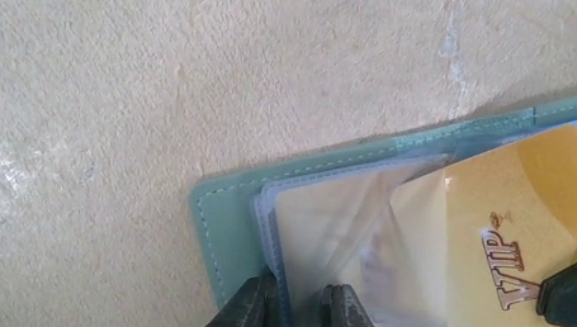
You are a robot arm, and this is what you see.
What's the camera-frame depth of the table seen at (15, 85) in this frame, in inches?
5.3

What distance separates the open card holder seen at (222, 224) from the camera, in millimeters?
150

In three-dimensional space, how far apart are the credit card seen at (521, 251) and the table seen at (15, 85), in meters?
0.140

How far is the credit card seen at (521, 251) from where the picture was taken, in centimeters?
15.4

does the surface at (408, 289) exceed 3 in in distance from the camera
yes

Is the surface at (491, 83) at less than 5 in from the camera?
no

